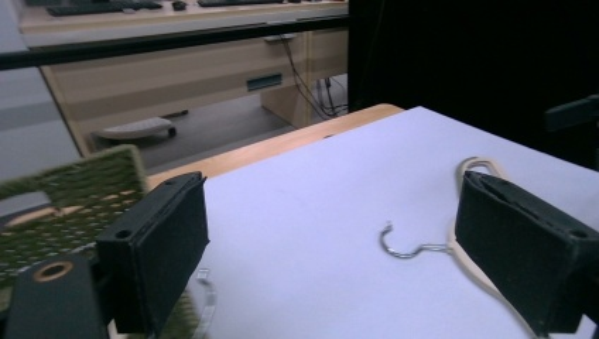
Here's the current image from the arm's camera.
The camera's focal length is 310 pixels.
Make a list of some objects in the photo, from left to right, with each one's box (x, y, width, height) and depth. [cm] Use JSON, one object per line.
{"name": "green woven basket", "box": [0, 145, 147, 166], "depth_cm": 33.2}
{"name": "wooden desk", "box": [20, 1, 328, 154], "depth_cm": 122.5}
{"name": "wooden desk", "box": [148, 105, 255, 83], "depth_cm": 55.6}
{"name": "office chair", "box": [545, 93, 54, 77], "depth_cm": 32.0}

